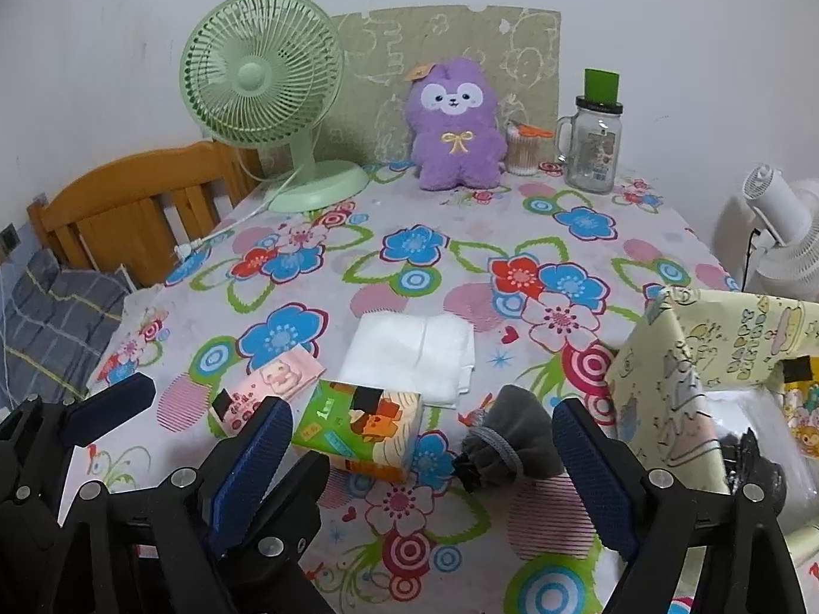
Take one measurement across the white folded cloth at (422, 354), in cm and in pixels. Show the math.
True size ≈ 9.1 cm
Opposite edges: (353, 337), (474, 368)
Size in pixels = √((474 − 353)² + (368 − 337)²) = 125 px
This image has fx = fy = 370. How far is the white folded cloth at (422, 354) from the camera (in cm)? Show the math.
Depth = focal length × true size / size in pixels = 370 × 9.1 / 125 = 26.9 cm
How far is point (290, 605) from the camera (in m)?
0.061
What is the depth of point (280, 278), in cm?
37.0
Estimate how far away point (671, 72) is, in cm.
44.5
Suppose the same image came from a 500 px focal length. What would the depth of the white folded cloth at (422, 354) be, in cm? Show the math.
Depth = focal length × true size / size in pixels = 500 × 9.1 / 125 = 36.4 cm
